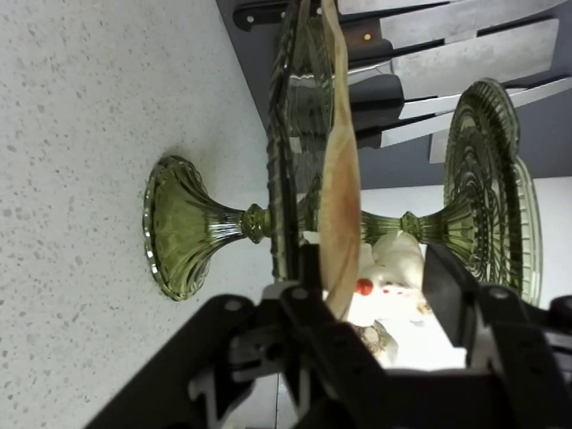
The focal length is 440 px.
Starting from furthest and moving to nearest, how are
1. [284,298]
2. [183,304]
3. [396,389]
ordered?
[183,304]
[284,298]
[396,389]

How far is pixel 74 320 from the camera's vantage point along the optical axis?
0.221 meters

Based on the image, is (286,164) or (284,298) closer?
(284,298)

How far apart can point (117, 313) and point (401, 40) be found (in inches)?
16.01

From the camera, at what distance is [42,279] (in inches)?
7.93

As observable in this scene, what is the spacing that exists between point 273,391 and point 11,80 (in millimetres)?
516

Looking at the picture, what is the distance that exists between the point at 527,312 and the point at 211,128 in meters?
0.362

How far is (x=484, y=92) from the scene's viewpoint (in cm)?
28.2

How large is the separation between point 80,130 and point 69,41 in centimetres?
4.6

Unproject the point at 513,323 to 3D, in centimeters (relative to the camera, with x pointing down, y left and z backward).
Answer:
(2.6, -5.4, -10.3)

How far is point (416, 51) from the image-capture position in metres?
0.496

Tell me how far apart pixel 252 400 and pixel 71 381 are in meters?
0.324

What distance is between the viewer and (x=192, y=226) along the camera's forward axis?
12.72 inches

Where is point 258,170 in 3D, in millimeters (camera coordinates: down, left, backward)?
(-61, 38, -604)

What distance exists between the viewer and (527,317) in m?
0.108

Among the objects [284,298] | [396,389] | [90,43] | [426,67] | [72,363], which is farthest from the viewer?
[426,67]

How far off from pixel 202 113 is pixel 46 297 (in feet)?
0.814

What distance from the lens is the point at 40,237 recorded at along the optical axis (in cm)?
20.2

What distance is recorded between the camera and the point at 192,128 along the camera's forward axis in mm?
385

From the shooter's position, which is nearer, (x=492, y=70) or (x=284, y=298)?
(x=284, y=298)

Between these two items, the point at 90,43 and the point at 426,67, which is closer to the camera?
the point at 90,43

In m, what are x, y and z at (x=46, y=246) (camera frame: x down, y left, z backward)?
(0.015, 0.112, -0.206)

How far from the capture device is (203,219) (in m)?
0.325
